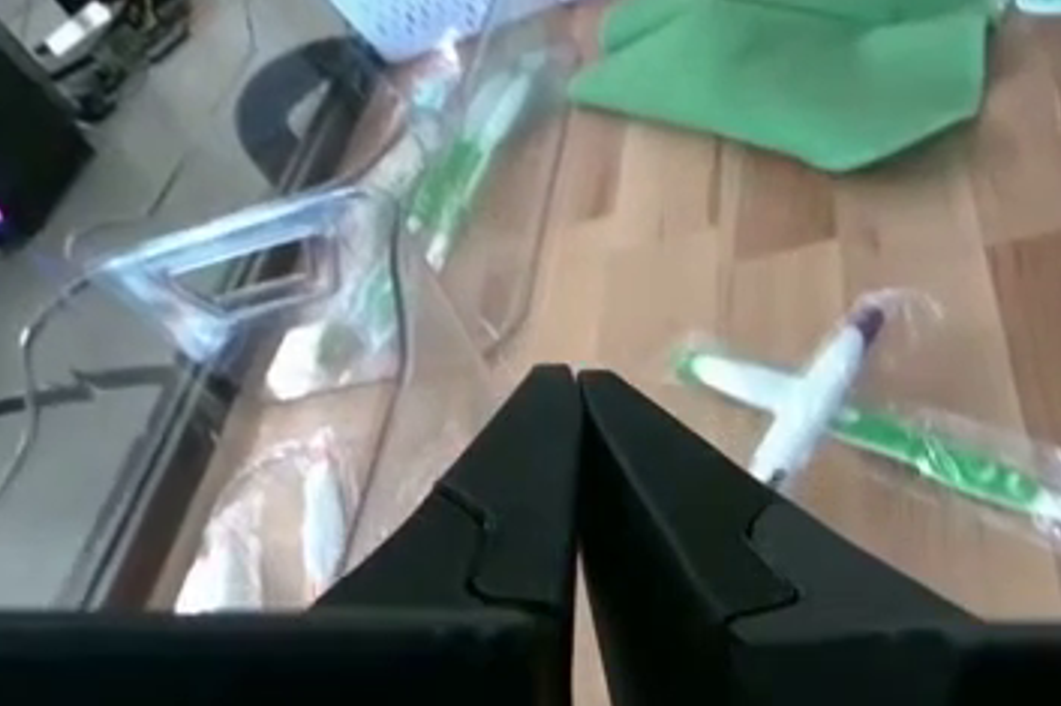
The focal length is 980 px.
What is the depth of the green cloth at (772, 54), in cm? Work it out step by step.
Physical size: about 18.6 cm
Edges: (573, 83), (990, 23)
Size in the image = sqrt((990 - 573)^2 + (83 - 23)^2) = 421 px
Distance = focal length * physical size / size in the image = 980 * 18.6 / 421 = 43.3 cm
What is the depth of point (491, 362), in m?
0.38
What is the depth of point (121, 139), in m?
3.46
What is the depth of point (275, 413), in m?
0.43
